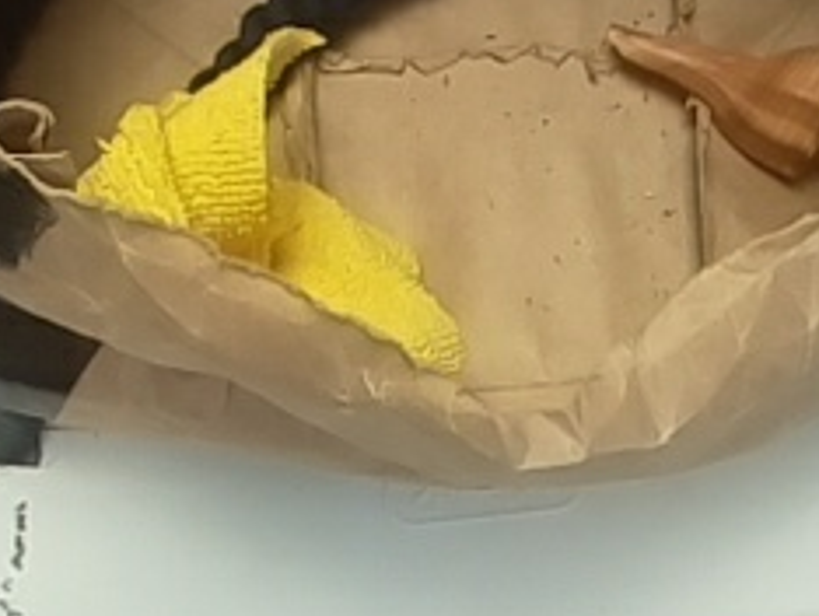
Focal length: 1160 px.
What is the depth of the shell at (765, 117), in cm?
28.2
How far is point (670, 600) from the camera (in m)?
0.294
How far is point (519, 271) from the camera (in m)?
0.303
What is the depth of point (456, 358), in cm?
27.0
